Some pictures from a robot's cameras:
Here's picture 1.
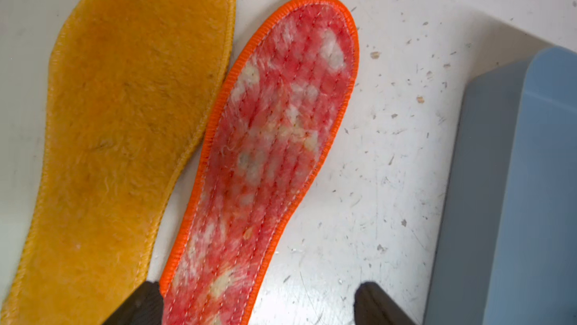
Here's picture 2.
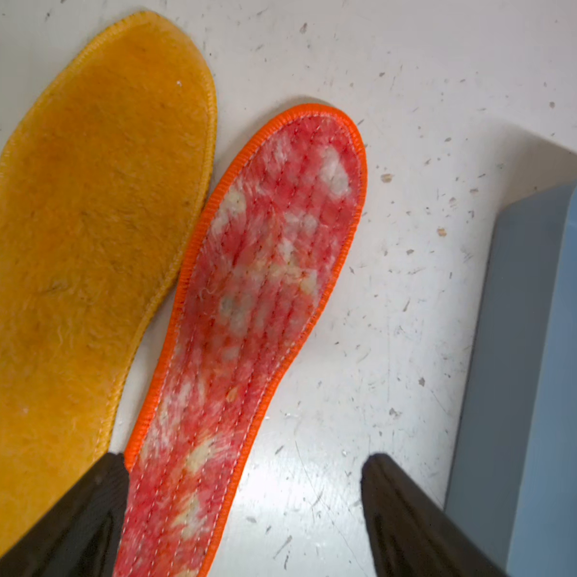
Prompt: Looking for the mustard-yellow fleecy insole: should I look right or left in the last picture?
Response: Left.

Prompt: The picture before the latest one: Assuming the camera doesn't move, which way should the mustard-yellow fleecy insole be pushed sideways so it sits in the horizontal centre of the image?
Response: Right.

